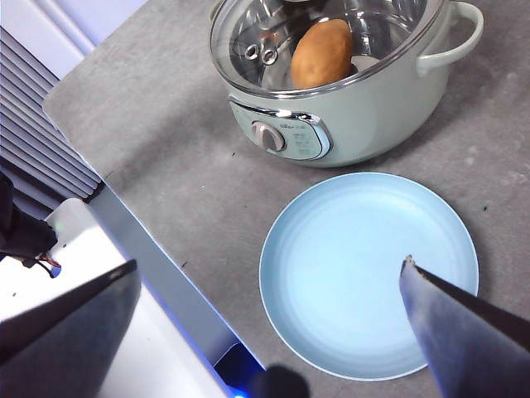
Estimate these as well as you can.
**Question:** From the camera's view, to which side is the gripper displaced from the potato @ (322, 54), right or left?
**Answer:** left

**Question:** For the steamer @ (348, 92) to stay on its side of the gripper but get farther away, must it move left or right in the camera's view?
**Answer:** right

**Question:** Suppose the image is cut down the middle and the two halves trade places. Would the steamer @ (348, 92) then sit in the right-hand half?
**Answer:** no

**Question:** Would a sideways shift to the camera's left take the gripper toward or away from the potato @ (322, 54)?
**Answer:** away from

